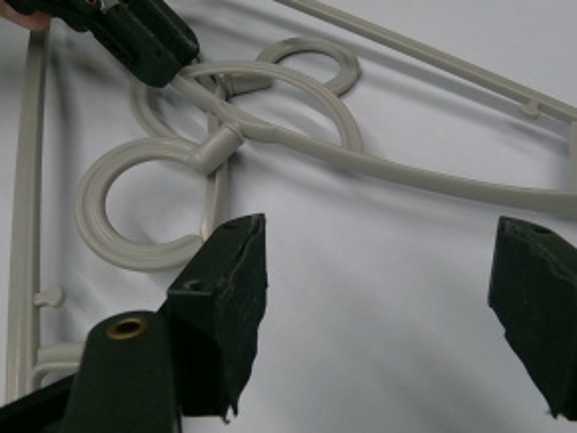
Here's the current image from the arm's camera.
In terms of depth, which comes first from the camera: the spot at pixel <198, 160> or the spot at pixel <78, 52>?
spot at pixel <198, 160>
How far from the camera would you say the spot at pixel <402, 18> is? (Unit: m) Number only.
0.294
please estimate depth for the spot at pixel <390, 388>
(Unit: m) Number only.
0.157
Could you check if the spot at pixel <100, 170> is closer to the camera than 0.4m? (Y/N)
Y.
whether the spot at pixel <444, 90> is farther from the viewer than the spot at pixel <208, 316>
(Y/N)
Y.
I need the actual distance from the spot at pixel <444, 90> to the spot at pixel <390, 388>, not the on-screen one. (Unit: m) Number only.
0.172
